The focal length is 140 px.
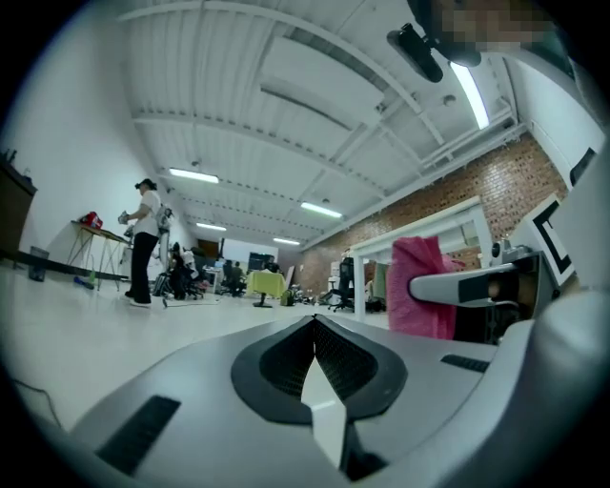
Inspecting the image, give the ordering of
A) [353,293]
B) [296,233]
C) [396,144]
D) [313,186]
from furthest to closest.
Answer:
[296,233]
[313,186]
[353,293]
[396,144]

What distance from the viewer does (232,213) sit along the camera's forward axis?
189.69 inches

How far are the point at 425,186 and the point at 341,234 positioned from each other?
283.0 cm

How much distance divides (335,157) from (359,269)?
2503 mm

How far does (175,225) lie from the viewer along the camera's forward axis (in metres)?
3.897

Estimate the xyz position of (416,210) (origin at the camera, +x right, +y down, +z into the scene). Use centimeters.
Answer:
(219.8, -71.4, 256.4)

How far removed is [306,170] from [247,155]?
128.8cm

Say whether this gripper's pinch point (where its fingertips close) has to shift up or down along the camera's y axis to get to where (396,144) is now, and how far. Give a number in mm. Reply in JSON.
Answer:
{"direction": "up", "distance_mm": 1716}

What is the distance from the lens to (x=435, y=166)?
6.845 ft

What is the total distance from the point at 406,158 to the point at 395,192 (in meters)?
1.214

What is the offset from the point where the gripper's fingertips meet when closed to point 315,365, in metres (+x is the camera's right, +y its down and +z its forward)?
(0.025, 0.643, 0.574)

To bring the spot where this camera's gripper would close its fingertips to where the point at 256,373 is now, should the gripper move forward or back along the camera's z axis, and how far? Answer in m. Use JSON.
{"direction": "back", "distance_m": 0.057}

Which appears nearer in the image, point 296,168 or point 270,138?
point 270,138

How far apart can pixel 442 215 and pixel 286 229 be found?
5.690m

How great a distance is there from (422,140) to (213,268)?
6.527 meters

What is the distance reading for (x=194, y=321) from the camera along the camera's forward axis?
1146 mm

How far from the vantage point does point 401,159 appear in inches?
92.64

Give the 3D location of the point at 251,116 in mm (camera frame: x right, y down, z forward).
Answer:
(-950, -2062, 1773)

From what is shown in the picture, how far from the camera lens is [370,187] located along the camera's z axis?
3093 millimetres

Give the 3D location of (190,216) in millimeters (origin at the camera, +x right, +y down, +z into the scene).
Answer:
(-4829, -1114, 4770)

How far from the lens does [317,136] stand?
2.165m

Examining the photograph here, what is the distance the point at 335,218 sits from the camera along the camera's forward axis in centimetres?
493.0

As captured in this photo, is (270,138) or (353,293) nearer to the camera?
(270,138)

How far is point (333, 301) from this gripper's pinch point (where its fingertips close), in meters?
3.858

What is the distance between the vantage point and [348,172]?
2.835 m

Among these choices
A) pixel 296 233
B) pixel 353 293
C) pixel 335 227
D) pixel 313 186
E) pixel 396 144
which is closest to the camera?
pixel 396 144

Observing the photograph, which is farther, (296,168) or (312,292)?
(312,292)
